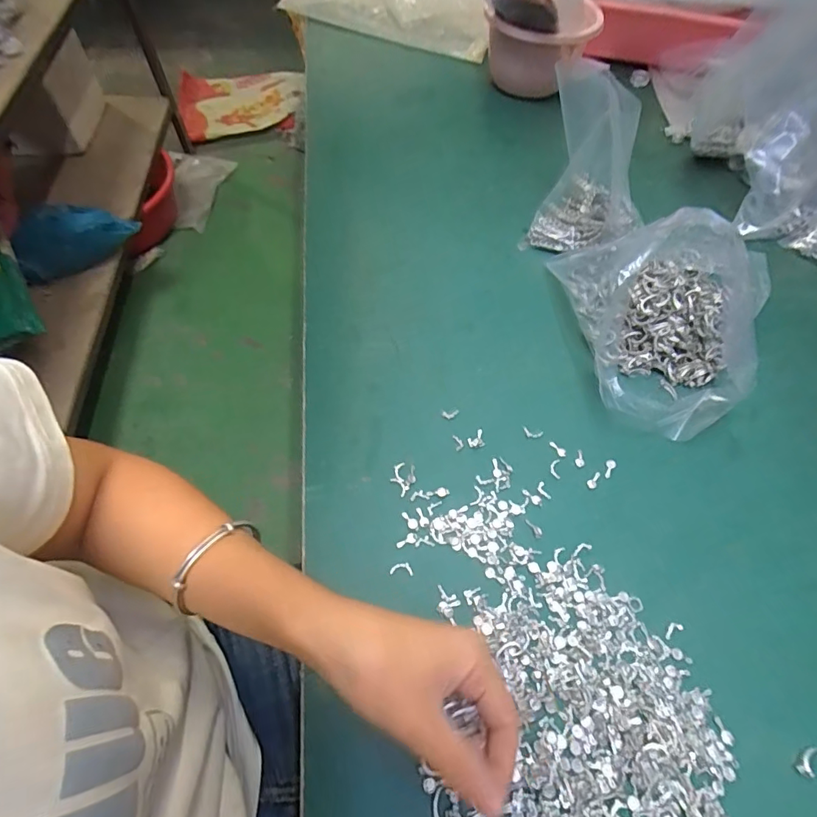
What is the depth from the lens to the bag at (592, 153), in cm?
46.3
